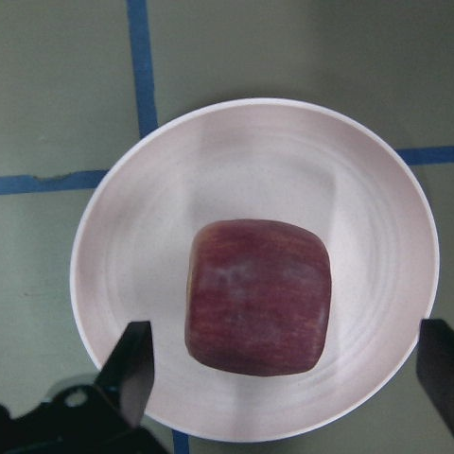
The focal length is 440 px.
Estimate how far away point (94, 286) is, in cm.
23.6
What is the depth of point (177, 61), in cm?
22.6
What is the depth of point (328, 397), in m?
0.270
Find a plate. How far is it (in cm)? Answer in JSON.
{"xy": [289, 161], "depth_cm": 23.9}
